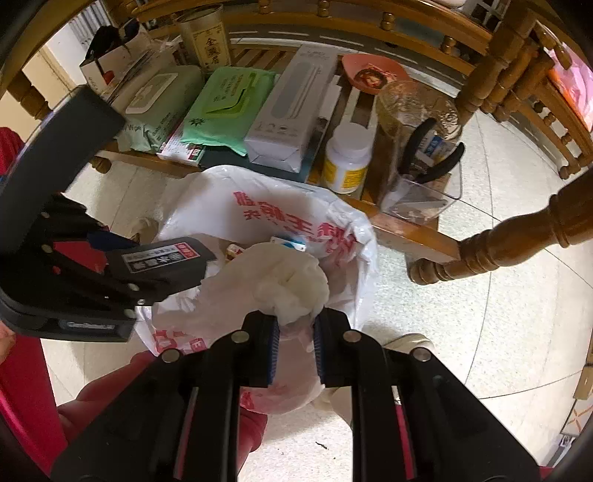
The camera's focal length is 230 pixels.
Q: Is the low wooden shelf at (404,230) nearer to the camera than the black box at (163,260), or the other way round? Tell me briefly.
A: The nearer one is the black box.
Q: Is the spot at (327,407) nearer to the camera than the spot at (135,114), or the other way round? Tell me briefly.
A: The nearer one is the spot at (135,114).
Q: Is the spot at (397,65) nearer to the camera than the spot at (302,200), or the other way round? Tell me briefly.
A: The nearer one is the spot at (302,200).
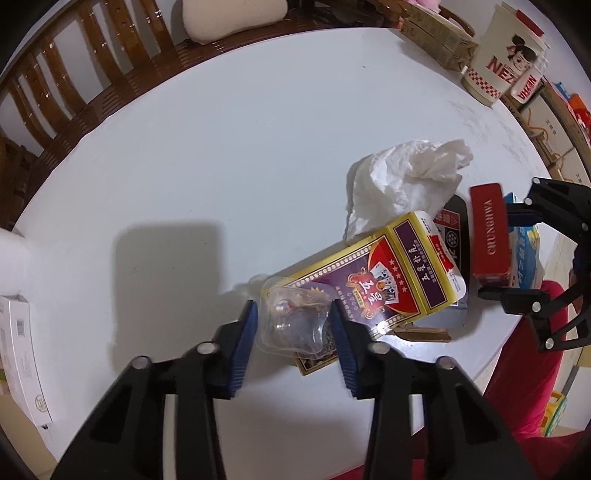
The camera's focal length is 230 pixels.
Q: Is the round white table at (222,155) nearer to the camera than the crumpled white tissue at (403,181), or the other way round? Tell me briefly.
A: The nearer one is the crumpled white tissue.
Q: Is the spot at (276,259) nearer to the camera than the spot at (353,267), or the other way round? Tell me briefly.
A: The nearer one is the spot at (353,267).
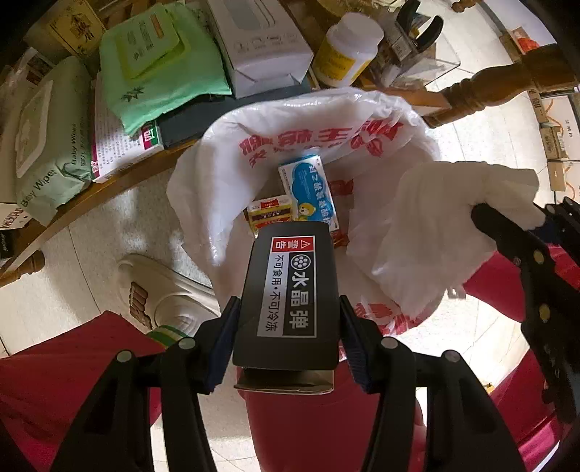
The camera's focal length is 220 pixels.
Q: Is the open white plastic bag at (290,127) nearer to the camera than the tissue at (457,207), or the other way round? Tell me briefly.
A: The nearer one is the tissue.
Q: Is the black box at (292,287) nearer to the camera than the white slipper at (160,291), or the other way round? Tell me briefly.
A: The nearer one is the black box.
